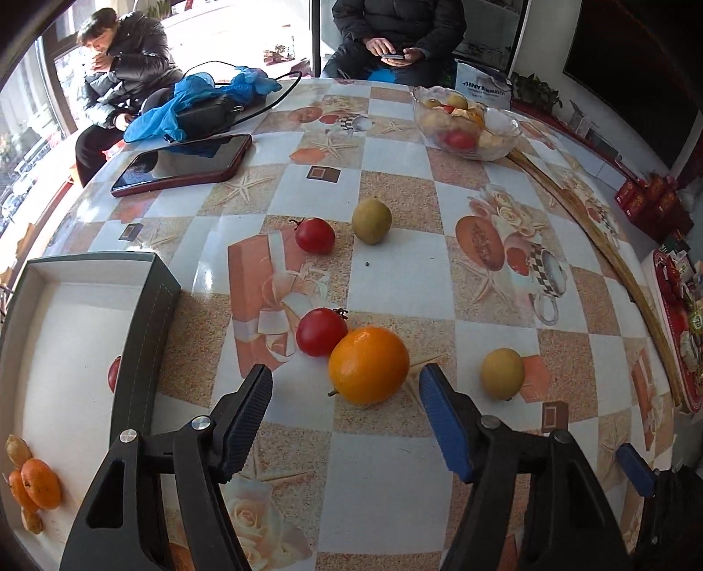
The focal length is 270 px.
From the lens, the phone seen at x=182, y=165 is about 20.6 centimeters away.
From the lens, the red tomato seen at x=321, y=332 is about 12.3 centimeters away.
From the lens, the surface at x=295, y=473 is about 10.7 centimeters away.
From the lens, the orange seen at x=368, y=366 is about 10.4 centimeters away.
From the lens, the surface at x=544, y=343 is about 14.2 centimeters away.
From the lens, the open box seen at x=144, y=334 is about 11.1 centimeters away.
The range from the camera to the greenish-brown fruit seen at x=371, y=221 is 15.6 centimeters.
